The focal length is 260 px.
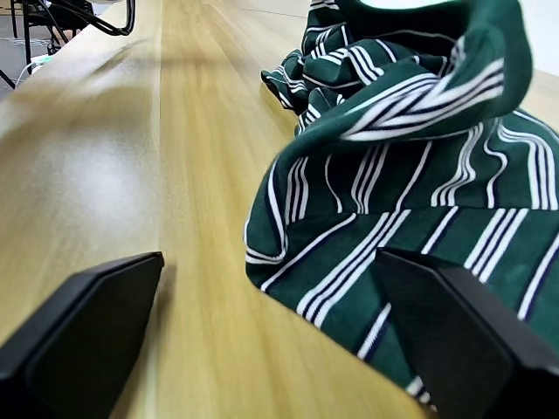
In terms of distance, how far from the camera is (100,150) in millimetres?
154

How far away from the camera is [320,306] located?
96 mm

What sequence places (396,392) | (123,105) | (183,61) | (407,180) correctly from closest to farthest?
1. (396,392)
2. (407,180)
3. (123,105)
4. (183,61)

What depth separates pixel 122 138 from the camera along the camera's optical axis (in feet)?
0.55

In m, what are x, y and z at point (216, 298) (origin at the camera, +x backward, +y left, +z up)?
(-0.098, 0.023, -0.027)

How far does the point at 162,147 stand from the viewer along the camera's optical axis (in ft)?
0.54

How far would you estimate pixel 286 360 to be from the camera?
0.08 metres

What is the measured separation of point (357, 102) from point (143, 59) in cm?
29.0

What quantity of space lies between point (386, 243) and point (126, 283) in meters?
0.10

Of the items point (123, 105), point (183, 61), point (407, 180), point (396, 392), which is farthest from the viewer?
point (183, 61)

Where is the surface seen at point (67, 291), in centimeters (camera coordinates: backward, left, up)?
(-6.3, 5.0, -1.6)

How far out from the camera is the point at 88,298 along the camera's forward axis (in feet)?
0.20

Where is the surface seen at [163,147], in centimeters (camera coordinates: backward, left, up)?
(-16.5, 7.1, 4.8)

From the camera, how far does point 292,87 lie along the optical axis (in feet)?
0.72

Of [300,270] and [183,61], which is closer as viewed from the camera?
[300,270]

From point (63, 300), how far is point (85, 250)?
53 millimetres

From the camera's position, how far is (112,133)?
169mm

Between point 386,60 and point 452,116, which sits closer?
point 452,116

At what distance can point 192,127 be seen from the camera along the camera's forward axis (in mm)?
189

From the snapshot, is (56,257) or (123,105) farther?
(123,105)

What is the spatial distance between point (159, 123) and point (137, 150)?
38 mm

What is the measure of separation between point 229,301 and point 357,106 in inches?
3.34

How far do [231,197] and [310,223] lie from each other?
45mm
